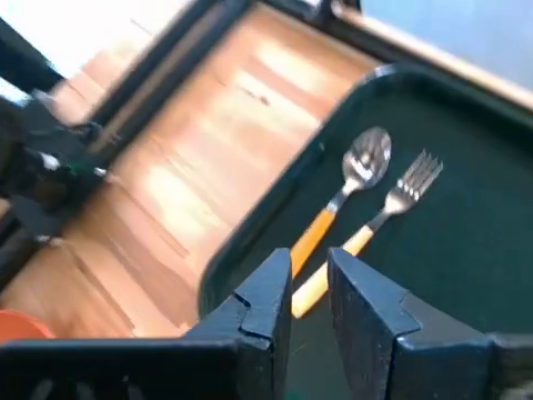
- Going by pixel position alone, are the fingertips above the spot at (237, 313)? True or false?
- True.
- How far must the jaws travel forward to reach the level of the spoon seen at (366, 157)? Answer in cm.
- 26.4 cm.
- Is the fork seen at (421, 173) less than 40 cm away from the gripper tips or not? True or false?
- True.
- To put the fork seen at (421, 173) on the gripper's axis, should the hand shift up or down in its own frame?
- Down.
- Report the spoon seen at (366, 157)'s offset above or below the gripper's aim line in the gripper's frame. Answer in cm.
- Down by 3.2 cm.
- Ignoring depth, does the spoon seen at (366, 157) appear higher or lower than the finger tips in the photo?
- Higher.
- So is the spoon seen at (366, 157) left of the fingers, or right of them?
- Right.
